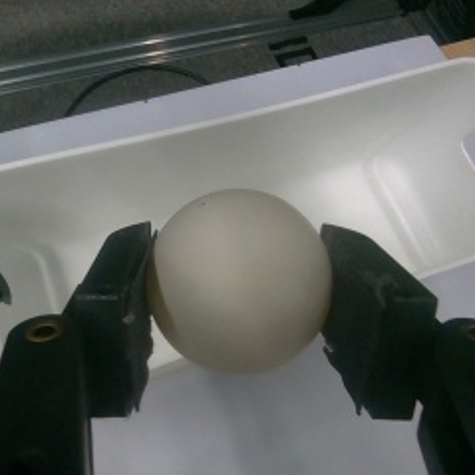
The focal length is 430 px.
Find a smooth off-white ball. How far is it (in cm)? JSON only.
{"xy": [235, 279], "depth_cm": 8.3}
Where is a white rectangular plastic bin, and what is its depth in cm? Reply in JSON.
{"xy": [408, 108], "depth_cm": 24.6}
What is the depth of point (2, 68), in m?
1.107
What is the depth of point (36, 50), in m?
1.176
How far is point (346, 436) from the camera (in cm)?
24.0
